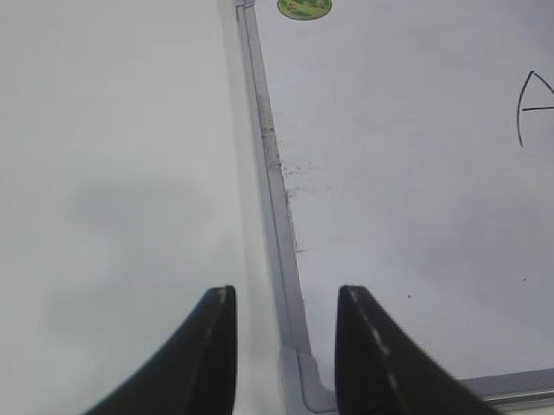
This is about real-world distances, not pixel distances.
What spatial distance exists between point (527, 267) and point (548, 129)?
135 mm

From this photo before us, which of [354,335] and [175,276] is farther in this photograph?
[175,276]

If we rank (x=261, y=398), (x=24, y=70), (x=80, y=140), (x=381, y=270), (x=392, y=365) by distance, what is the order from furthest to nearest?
1. (x=24, y=70)
2. (x=80, y=140)
3. (x=381, y=270)
4. (x=261, y=398)
5. (x=392, y=365)

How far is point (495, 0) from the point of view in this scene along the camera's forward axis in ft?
1.730

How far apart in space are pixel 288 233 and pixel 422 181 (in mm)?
109

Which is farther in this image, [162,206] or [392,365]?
[162,206]

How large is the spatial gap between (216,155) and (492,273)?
21.6cm

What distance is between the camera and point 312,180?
396mm

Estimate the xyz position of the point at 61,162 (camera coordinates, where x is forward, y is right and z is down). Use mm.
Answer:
(413, -168, -35)

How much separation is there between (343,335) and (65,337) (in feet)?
0.879

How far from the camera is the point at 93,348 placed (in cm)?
32.5

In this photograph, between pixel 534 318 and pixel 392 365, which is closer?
pixel 392 365

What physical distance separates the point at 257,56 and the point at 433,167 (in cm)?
19.3

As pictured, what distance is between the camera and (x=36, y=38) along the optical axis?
507 millimetres

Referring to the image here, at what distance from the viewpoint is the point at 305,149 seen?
0.414 meters

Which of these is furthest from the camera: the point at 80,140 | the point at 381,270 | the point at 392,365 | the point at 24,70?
the point at 24,70

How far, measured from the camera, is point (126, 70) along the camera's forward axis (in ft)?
1.567

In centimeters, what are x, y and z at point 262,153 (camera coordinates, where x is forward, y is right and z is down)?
(41.4, -1.1, -4.2)

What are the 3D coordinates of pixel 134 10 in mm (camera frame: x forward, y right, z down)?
(533, -144, -200)

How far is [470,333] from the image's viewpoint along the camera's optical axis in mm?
324

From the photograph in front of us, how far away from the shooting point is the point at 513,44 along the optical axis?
1.593ft

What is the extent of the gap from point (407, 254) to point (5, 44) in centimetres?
41.7

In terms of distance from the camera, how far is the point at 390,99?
1.462 feet
